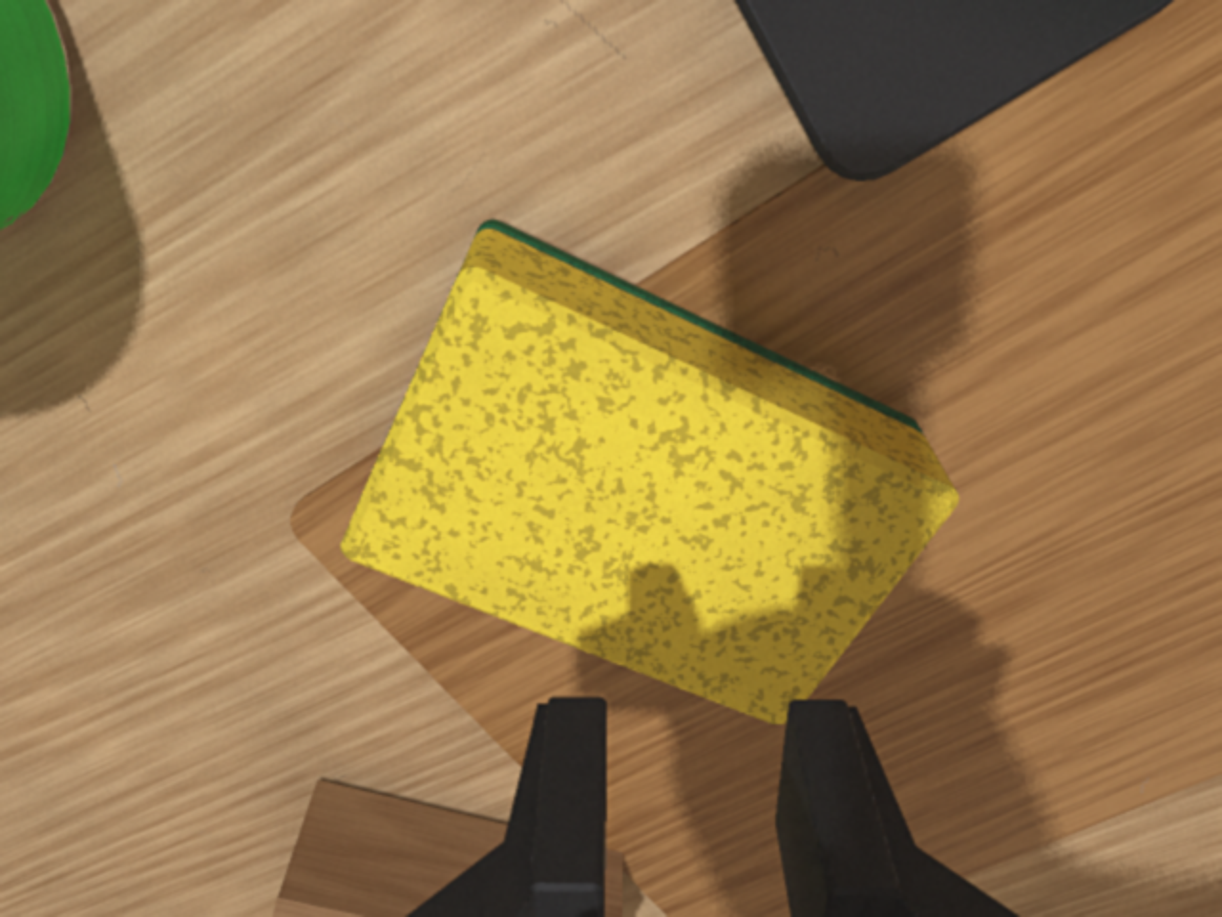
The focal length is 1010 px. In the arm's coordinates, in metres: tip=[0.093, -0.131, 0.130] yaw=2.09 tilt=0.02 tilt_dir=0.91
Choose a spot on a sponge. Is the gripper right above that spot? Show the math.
Sponge: at (644, 482)
Spot straight below the gripper: (668, 479)
Gap right in the image ~ -0.005 m
Gap up in the image ~ -0.001 m
Image right, in the arm's axes = (cos(yaw), sin(yaw)) = (cos(2.09), sin(2.09)) = (-0.496, 0.868)
Image up, in the arm's axes = (-sin(yaw), cos(yaw)) = (-0.868, -0.496)
Move = gap right * image right + gap up * image up = -0.005 * (-0.496, 0.868) + (-0.001) * (-0.868, -0.496) = (0.003, -0.004) m
Goal = tip + move = (0.093, -0.131) + (0.003, -0.004) = (0.096, -0.135) m
Distance to move = sqrt(0.003**2 + (-0.004)**2) = 0.005 m
Lined up (within 0.02 m)? 0.005 < 0.02, so yes
